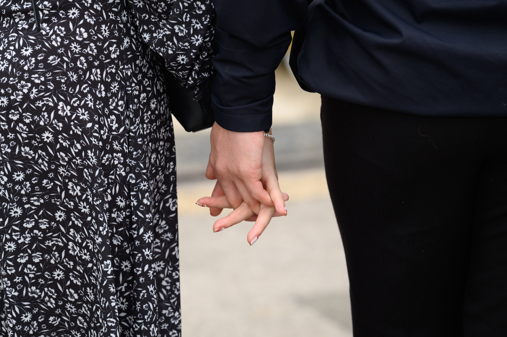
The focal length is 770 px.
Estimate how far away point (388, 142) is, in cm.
116.0
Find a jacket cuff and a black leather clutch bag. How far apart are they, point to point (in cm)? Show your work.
Jacket cuff: at (245, 116), depth ≈ 120.8 cm
Black leather clutch bag: at (189, 106), depth ≈ 135.1 cm
Offset in the image plane ≈ 10.2 cm
Depth offset = 135.1 − 120.8 = 14.3 cm
Distance = √(offset in the image plane² + depth offset²) = √(10.2² + 14.3²) = 17.6 cm
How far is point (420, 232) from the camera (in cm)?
121.0
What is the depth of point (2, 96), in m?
1.24
